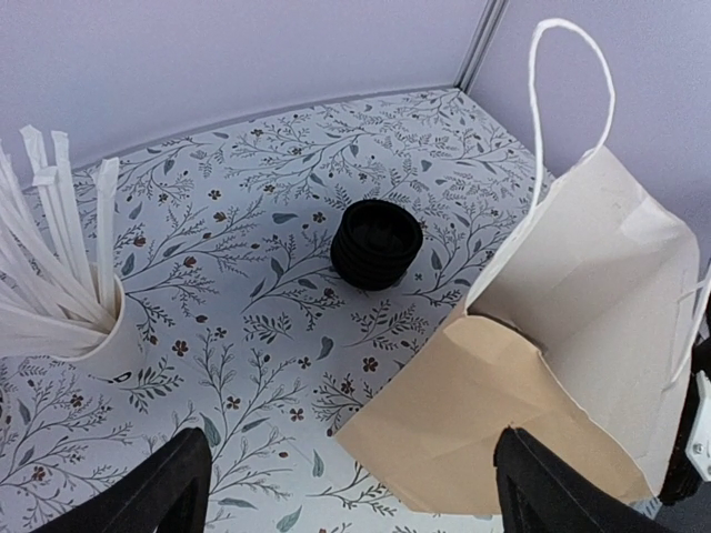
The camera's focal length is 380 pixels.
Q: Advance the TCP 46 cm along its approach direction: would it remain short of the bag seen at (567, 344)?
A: Nope.
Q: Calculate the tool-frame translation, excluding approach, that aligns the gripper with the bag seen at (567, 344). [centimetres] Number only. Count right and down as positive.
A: 20.8, 12.5
